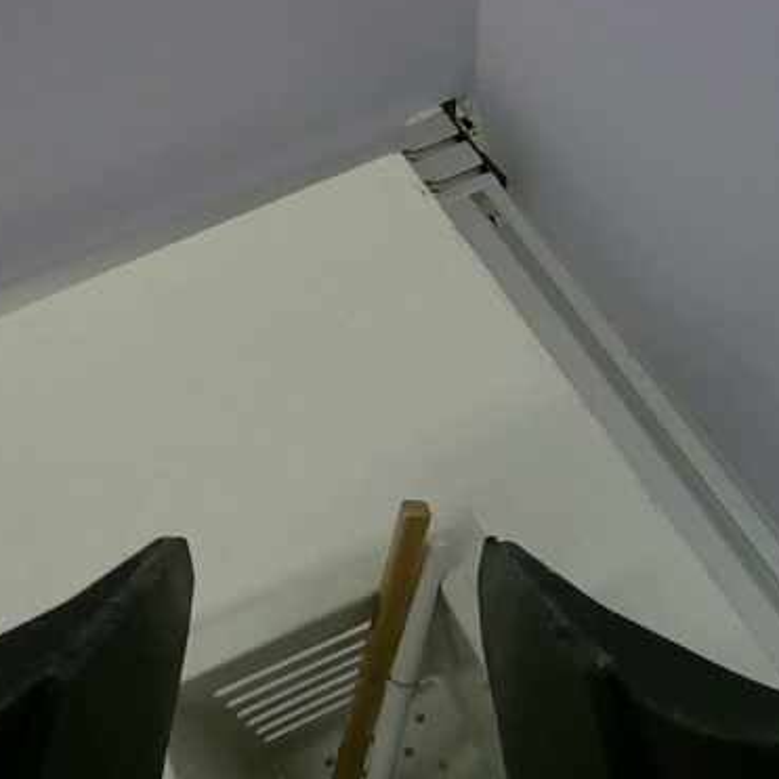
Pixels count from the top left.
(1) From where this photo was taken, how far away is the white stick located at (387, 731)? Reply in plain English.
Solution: That's 8.0 inches.
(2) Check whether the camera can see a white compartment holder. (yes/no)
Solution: Yes.
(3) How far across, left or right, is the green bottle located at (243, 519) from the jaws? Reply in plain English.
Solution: I can't see the green bottle here.
